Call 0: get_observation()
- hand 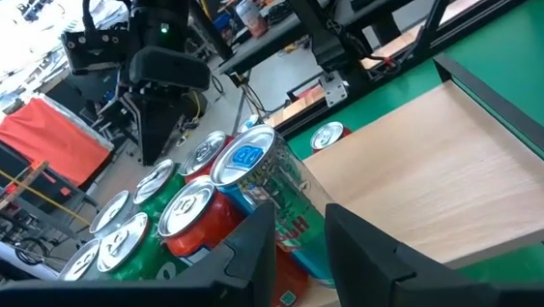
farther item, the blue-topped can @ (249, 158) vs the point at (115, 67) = the point at (115, 67)
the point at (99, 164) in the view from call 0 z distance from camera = 480.4 cm
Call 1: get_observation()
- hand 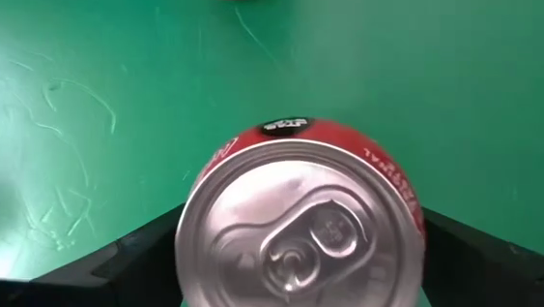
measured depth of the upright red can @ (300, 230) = 7.2 cm
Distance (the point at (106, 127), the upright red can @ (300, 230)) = 17.6 cm
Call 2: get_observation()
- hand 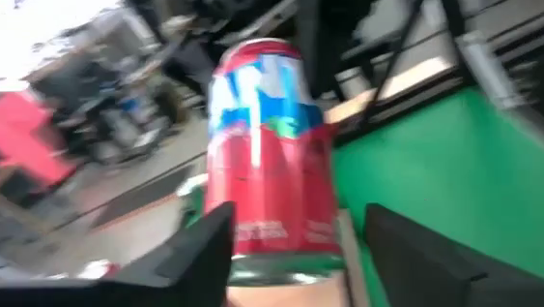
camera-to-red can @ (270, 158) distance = 12.9 cm
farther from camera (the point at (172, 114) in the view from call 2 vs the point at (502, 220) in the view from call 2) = the point at (172, 114) in the view from call 2
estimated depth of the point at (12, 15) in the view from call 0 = 411.2 cm
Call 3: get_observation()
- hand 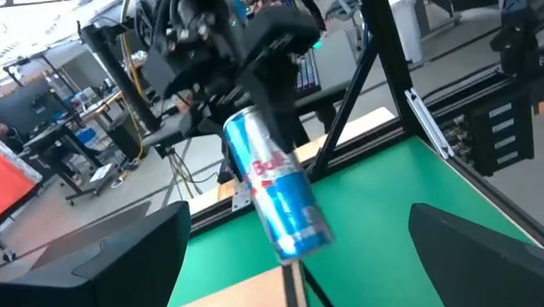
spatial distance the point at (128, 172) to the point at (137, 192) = 81.8 cm
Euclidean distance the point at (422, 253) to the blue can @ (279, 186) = 17.0 cm
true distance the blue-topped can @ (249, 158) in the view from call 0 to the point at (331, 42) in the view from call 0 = 51.5 cm
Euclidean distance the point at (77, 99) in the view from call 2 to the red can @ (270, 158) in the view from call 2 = 472.6 cm
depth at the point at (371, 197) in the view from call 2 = 54.2 cm
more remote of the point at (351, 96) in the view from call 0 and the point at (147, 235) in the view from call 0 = the point at (351, 96) in the view from call 0
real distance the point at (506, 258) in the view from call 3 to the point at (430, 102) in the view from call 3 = 73.5 cm
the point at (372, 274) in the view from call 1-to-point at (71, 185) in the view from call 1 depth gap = 13.5 cm
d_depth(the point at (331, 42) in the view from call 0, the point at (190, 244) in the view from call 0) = 42.6 cm
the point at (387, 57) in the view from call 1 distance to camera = 18.0 cm
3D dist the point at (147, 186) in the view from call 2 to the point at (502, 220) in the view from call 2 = 353.3 cm
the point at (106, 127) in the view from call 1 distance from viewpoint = 20.2 cm
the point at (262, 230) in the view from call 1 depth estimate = 7.3 cm
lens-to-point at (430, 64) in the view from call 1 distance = 17.7 cm
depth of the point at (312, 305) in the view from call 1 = 7.3 cm
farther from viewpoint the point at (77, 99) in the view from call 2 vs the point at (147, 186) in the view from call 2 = the point at (77, 99) in the view from call 2
